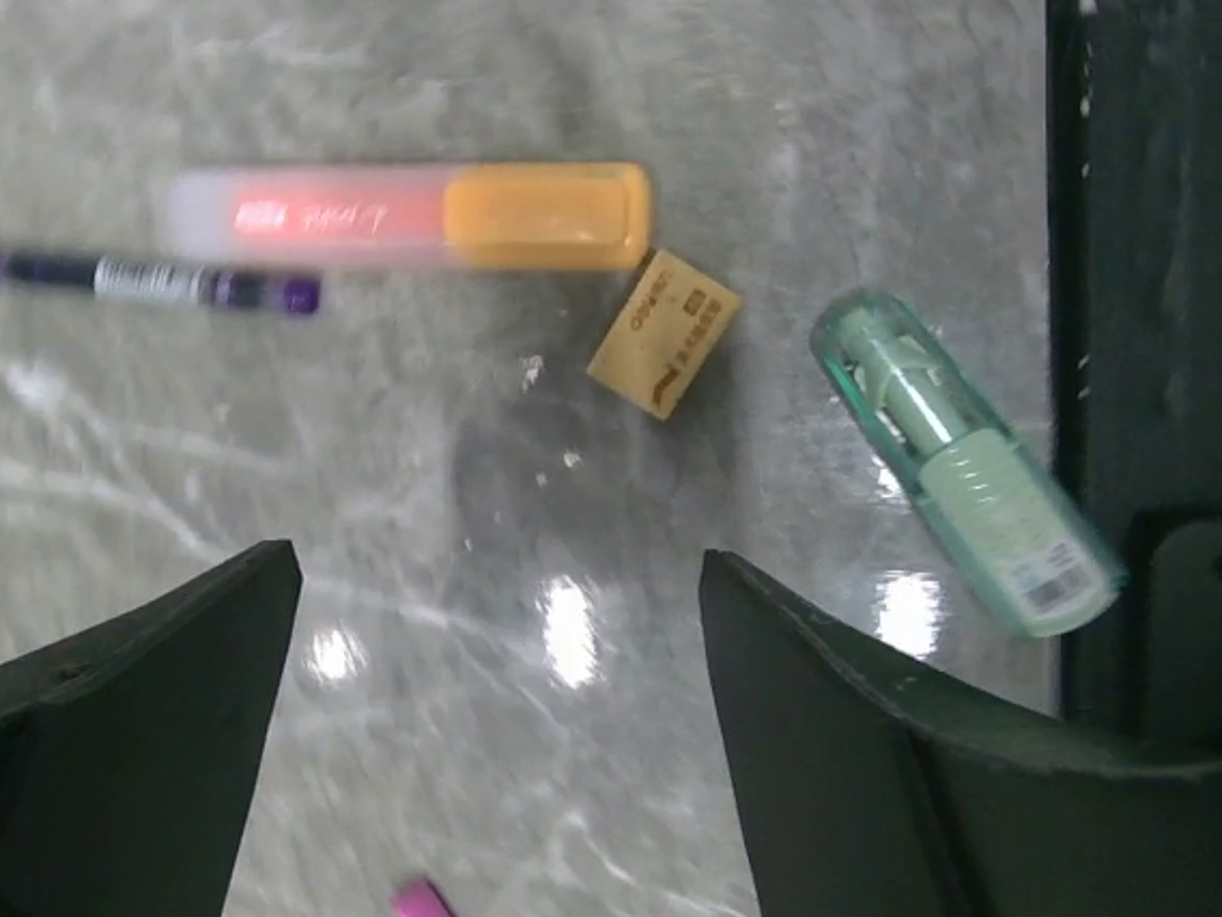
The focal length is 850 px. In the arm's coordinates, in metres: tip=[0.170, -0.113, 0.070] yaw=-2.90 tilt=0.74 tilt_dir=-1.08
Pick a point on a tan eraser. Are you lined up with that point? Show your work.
Tan eraser: pixel (663, 328)
Going straight down, the gripper lands at: (567, 495)
Gap right in the picture ≈ 0.024 m
Gap up in the picture ≈ 0.043 m
Picture right, in the arm's axes = (cos(yaw), sin(yaw)) = (cos(-2.90), sin(-2.90)) = (-0.971, -0.239)
Picture up, in the arm's axes = (-sin(yaw), cos(yaw)) = (0.239, -0.971)
Move = gap right * picture right + gap up * picture up = 0.024 * (-0.971, -0.239) + 0.043 * (0.239, -0.971) = (-0.013, -0.047) m
New position = tip + move = (0.170, -0.113) + (-0.013, -0.047) = (0.157, -0.160) m
Length of the move = sqrt((-0.013)^2 + (-0.047)^2) = 0.049 m
Lined up (within 0.02 m)? 0.049 >= 0.02, so no
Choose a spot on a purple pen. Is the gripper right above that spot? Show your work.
Purple pen: pixel (125, 280)
Going straight down, the gripper lands at: (567, 495)
Gap right in the picture ≈ -0.116 m
Gap up in the picture ≈ 0.053 m
Picture right, in the arm's axes = (cos(yaw), sin(yaw)) = (cos(-2.90), sin(-2.90)) = (-0.971, -0.239)
Picture up, in the arm's axes = (-sin(yaw), cos(yaw)) = (0.239, -0.971)
Move = gap right * picture right + gap up * picture up = -0.116 * (-0.971, -0.239) + 0.053 * (0.239, -0.971) = (0.125, -0.024) m
New position = tip + move = (0.170, -0.113) + (0.125, -0.024) = (0.295, -0.137) m
Length of the move = sqrt(0.125^2 + (-0.024)^2) = 0.127 m
Lined up (within 0.02 m)? 0.127 >= 0.02, so no
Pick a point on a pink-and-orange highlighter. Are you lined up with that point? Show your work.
Pink-and-orange highlighter: pixel (407, 218)
Going straight down, the gripper lands at: (567, 495)
Gap right in the picture ≈ -0.035 m
Gap up in the picture ≈ 0.066 m
Picture right, in the arm's axes = (cos(yaw), sin(yaw)) = (cos(-2.90), sin(-2.90)) = (-0.971, -0.239)
Picture up, in the arm's axes = (-sin(yaw), cos(yaw)) = (0.239, -0.971)
Move = gap right * picture right + gap up * picture up = -0.035 * (-0.971, -0.239) + 0.066 * (0.239, -0.971) = (0.050, -0.056) m
New position = tip + move = (0.170, -0.113) + (0.050, -0.056) = (0.220, -0.169) m
Length of the move = sqrt(0.050^2 + (-0.056)^2) = 0.075 m
Lined up (within 0.02 m)? 0.075 >= 0.02, so no
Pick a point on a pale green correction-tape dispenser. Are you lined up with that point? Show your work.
Pale green correction-tape dispenser: pixel (954, 463)
Going straight down, the gripper lands at: (567, 495)
Gap right in the picture ≈ 0.087 m
Gap up in the picture ≈ 0.015 m
Picture right, in the arm's axes = (cos(yaw), sin(yaw)) = (cos(-2.90), sin(-2.90)) = (-0.971, -0.239)
Picture up, in the arm's axes = (-sin(yaw), cos(yaw)) = (0.239, -0.971)
Move = gap right * picture right + gap up * picture up = 0.087 * (-0.971, -0.239) + 0.015 * (0.239, -0.971) = (-0.081, -0.035) m
New position = tip + move = (0.170, -0.113) + (-0.081, -0.035) = (0.089, -0.148) m
Length of the move = sqrt((-0.081)^2 + (-0.035)^2) = 0.088 m
Lined up (within 0.02 m)? 0.088 >= 0.02, so no
